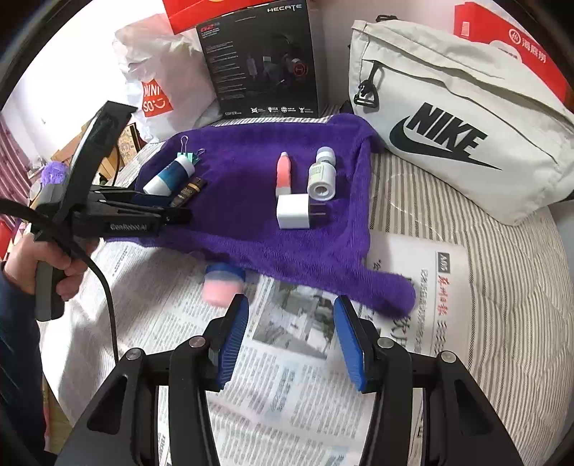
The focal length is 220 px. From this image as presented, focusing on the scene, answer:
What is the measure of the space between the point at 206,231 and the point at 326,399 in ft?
0.65

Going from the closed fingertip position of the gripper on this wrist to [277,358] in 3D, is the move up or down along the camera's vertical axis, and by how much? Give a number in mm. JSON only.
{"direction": "down", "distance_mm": 50}

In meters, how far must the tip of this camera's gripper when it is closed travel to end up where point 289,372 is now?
0.06

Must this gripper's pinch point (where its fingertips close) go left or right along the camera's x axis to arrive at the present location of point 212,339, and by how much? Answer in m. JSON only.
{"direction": "left", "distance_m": 0.033}

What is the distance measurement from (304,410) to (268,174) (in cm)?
25.0

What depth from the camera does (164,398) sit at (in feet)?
0.42

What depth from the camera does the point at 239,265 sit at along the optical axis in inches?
7.34

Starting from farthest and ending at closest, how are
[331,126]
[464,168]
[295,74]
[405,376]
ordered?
[295,74] > [331,126] > [464,168] > [405,376]

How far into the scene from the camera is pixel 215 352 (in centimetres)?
7.2

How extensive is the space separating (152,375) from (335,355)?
12.5cm

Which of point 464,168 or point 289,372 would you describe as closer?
point 289,372

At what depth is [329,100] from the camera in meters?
0.39

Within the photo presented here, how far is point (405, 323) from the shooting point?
14.8 centimetres

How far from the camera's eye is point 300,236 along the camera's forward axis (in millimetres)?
205

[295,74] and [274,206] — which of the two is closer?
[274,206]

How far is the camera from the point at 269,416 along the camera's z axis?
0.398 feet

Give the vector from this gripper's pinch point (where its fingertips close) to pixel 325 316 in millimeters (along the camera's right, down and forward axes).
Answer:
(26, 21, 36)

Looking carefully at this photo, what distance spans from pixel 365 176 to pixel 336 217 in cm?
5.0

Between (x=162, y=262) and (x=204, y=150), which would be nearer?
(x=162, y=262)

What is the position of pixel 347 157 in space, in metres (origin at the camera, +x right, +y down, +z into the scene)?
(0.069, -0.107, 0.252)

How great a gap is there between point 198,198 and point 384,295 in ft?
0.78

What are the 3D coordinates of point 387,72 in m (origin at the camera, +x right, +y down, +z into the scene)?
(0.116, -0.208, 0.189)

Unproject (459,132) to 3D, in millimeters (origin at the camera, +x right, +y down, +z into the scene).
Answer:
(182, -120, 164)

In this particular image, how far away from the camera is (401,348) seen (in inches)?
2.80

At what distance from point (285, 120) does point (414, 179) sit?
255mm

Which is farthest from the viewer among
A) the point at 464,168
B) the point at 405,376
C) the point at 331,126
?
the point at 331,126

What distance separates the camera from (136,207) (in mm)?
164
